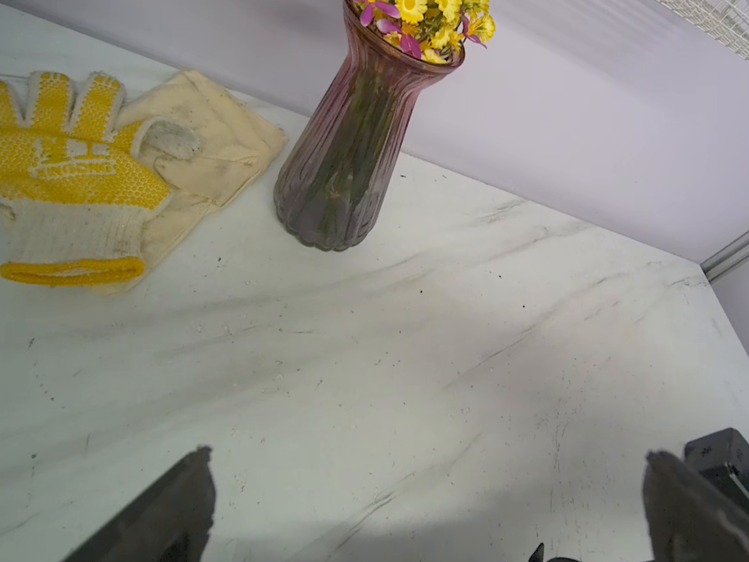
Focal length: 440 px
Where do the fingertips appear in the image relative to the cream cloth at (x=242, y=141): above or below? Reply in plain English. The fingertips appear below the cream cloth at (x=242, y=141) in the image.
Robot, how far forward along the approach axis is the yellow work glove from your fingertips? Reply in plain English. Moving straight along its axis, the tool tip reaches the level of the yellow work glove after 25.1 cm.
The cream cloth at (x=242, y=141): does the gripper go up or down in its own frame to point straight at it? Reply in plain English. To aim directly at the cream cloth at (x=242, y=141), the end effector must shift, in its own frame, down.
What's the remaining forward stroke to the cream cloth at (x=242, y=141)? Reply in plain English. The forward distance from the fingertips along the gripper's pointing direction to the cream cloth is 38.1 cm.
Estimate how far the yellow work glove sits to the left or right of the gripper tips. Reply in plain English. Laterally, the yellow work glove lies away from the gripper tips by 27.8 cm to the left.
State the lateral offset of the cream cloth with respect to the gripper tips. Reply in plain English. For the fingers to line up with the cream cloth, the hand should shift 19.8 cm to the left.
